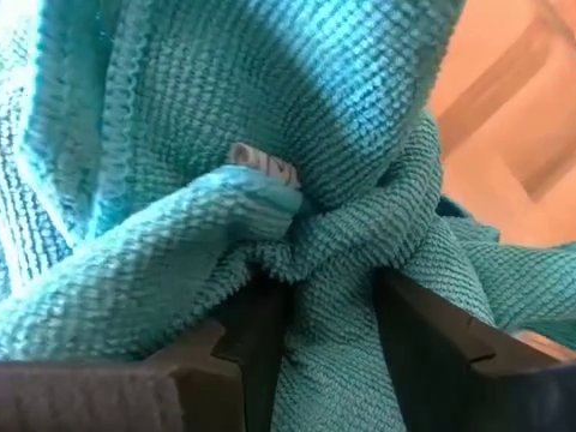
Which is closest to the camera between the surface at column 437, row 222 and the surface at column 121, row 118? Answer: surface at column 121, row 118
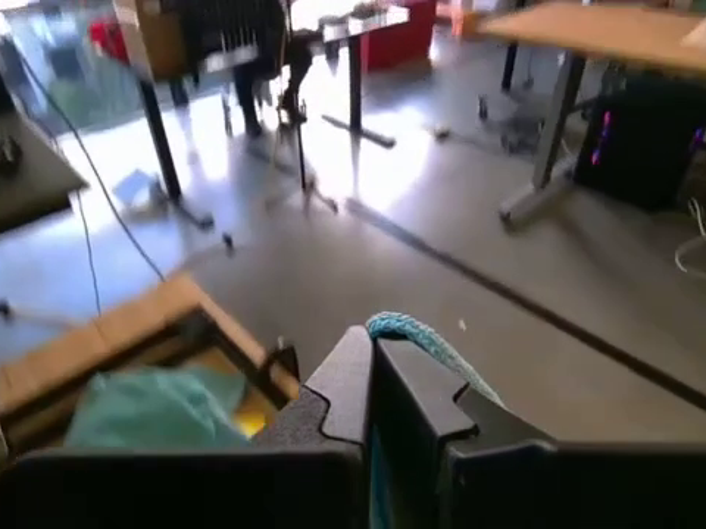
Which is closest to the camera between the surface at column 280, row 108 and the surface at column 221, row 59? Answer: surface at column 221, row 59
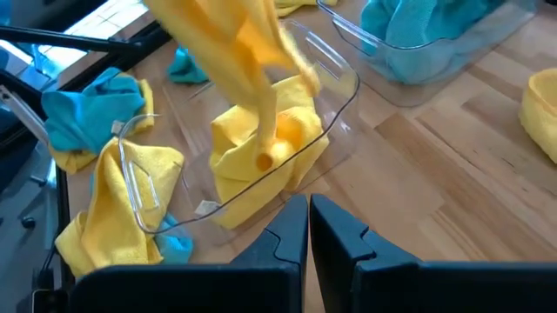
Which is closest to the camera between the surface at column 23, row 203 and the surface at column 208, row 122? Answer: surface at column 208, row 122
